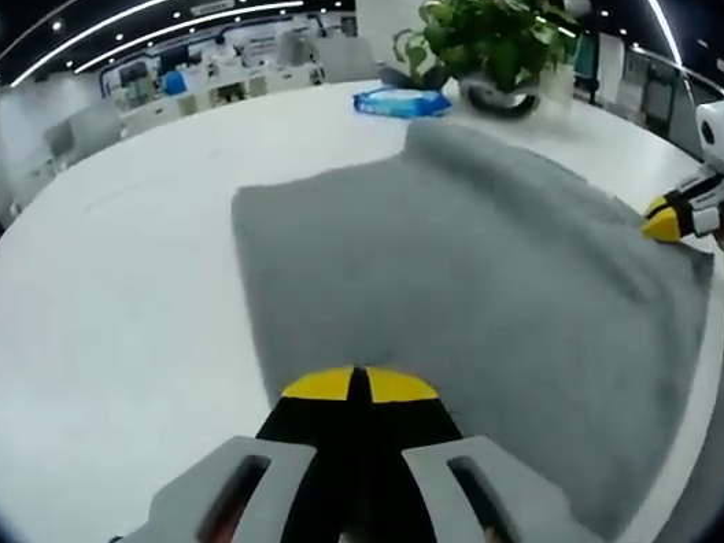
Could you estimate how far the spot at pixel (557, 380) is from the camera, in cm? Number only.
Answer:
10.8
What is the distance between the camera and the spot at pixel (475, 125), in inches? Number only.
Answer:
17.3
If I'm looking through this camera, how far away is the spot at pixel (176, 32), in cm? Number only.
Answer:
323.7
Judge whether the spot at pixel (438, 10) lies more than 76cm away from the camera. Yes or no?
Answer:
No
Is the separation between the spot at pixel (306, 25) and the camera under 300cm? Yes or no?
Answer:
No
